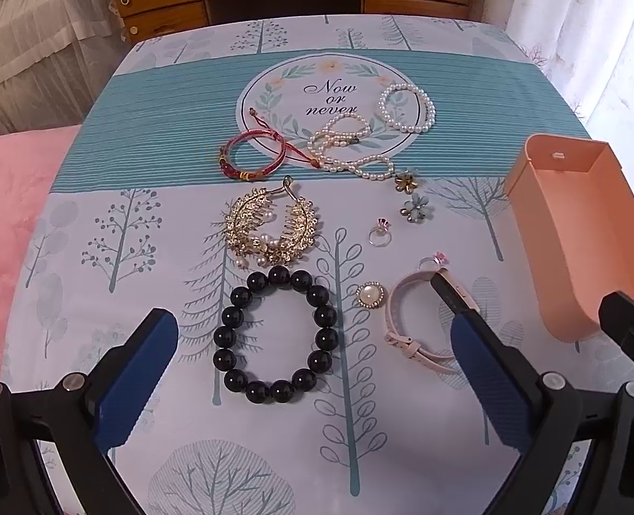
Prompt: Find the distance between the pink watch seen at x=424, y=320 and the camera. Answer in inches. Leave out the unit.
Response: 8.8

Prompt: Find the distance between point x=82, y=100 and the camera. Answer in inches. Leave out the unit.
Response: 38.5

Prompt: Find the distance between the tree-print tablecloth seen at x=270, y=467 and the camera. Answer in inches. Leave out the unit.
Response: 7.2

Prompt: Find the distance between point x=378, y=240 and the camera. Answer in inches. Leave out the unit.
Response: 9.9

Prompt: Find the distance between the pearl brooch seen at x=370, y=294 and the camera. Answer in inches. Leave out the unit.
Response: 9.1

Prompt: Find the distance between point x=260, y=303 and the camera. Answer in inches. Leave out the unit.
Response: 9.2

